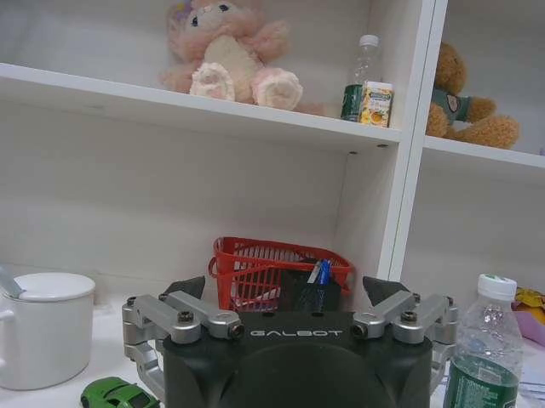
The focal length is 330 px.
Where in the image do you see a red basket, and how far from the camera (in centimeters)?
[272,263], 54.1 centimeters

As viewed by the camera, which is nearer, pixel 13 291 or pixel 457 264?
pixel 13 291

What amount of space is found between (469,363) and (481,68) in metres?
0.688

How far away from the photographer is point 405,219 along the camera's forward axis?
1.660 feet

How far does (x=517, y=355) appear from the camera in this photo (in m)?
0.316

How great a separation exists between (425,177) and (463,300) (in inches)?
12.37

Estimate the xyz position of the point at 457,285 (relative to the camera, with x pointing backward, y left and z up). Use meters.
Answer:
(-0.787, -0.450, -0.186)

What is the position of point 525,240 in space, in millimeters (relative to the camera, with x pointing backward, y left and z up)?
(-791, -616, -80)

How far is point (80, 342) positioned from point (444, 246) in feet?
2.441

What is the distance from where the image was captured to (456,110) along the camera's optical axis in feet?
2.156

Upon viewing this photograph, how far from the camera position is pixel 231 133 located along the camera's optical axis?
2.120 ft

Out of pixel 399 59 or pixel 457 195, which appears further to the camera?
pixel 457 195

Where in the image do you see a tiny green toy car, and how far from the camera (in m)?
[120,394], 0.307 m

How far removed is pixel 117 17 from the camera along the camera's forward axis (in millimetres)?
663

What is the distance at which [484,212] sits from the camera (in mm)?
774

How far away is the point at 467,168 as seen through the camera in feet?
2.162

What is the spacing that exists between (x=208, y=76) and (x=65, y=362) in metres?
0.412

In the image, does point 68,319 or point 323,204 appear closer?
point 68,319

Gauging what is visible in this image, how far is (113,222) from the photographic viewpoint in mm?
692
